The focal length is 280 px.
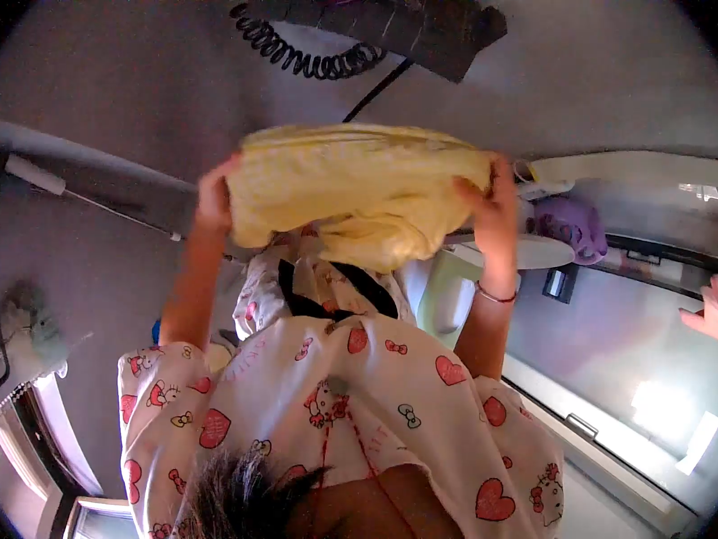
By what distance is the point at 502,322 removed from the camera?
299 millimetres

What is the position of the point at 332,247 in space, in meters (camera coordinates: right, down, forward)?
(-0.045, -0.038, 0.462)

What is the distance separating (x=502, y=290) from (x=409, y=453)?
202 mm

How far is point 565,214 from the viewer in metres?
0.727

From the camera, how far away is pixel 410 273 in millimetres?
1218

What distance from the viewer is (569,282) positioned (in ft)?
3.313

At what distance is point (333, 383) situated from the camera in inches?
9.53

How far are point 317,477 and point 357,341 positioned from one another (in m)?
0.148

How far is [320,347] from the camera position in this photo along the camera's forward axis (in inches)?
9.51

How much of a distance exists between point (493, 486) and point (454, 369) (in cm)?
11.9

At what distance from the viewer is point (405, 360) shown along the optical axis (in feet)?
0.787

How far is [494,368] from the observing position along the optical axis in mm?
321

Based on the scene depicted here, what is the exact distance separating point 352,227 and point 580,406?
1.569m

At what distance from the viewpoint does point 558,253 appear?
780 mm

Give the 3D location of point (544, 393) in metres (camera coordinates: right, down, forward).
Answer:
(1.140, 0.753, 1.273)

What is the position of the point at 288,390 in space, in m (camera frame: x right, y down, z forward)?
(-0.059, 0.101, 0.208)
